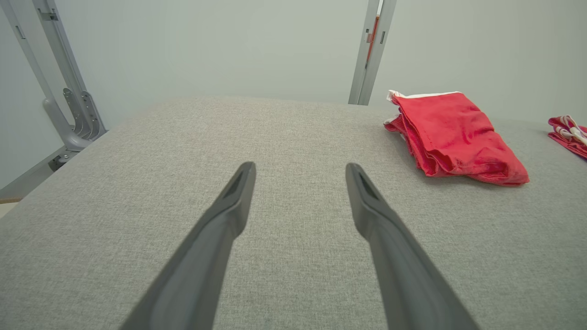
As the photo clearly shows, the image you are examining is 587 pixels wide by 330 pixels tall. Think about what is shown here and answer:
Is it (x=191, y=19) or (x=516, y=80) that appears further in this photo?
(x=516, y=80)

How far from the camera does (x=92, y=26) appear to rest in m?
0.689

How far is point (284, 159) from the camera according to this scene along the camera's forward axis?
29.9 cm

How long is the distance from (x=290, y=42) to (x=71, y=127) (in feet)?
2.940

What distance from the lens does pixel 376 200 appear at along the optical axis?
0.267ft

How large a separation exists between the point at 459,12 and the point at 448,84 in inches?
8.80

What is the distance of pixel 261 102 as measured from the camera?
0.469 metres

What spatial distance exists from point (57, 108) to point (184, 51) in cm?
49.4

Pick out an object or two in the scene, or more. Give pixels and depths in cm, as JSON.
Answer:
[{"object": "garment", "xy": [454, 132], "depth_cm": 30.0}]

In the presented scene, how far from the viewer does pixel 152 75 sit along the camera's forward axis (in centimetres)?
78.0

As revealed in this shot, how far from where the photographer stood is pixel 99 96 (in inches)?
32.68

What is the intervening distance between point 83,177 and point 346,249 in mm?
319

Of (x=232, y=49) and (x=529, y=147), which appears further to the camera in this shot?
(x=232, y=49)

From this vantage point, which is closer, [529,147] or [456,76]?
[529,147]

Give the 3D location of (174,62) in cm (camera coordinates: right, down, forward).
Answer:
(-41.0, -32.9, 75.3)

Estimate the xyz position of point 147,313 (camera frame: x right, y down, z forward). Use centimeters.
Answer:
(-3.4, 3.6, 4.9)

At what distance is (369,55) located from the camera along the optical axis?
0.727 m

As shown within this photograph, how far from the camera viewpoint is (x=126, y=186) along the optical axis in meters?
0.249
